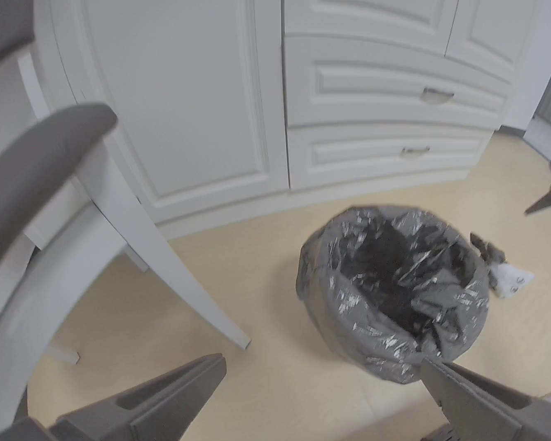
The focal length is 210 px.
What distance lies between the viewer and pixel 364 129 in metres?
0.496

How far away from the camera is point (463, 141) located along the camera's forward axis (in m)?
0.553

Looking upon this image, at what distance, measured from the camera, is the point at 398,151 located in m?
0.559

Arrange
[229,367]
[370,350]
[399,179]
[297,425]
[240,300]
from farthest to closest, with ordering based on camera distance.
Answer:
[399,179], [240,300], [229,367], [297,425], [370,350]

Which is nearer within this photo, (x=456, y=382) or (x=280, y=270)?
(x=456, y=382)

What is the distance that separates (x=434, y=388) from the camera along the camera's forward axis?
0.175ft

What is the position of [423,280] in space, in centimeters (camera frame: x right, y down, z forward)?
(20.9, 8.1, 24.9)

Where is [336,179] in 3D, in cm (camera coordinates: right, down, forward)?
(17.0, -12.2, 59.9)

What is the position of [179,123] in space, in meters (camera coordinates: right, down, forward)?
(-0.197, -0.197, 0.414)

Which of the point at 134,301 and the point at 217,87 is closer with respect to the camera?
the point at 217,87

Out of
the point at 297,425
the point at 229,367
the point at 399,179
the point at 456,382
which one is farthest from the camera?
the point at 399,179

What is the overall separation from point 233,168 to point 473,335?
54.1 cm

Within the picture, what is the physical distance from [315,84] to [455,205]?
644mm

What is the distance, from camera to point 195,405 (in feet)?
0.212

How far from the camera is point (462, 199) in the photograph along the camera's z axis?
0.630 m

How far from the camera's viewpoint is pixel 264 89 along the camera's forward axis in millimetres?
402

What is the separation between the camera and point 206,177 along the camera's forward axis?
20.29 inches

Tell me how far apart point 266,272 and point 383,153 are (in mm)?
462

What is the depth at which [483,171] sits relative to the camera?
77.1cm

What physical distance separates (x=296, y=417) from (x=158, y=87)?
2.133 feet

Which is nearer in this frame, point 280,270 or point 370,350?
point 370,350

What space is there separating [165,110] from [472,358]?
82.6cm

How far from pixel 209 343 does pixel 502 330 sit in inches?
28.17
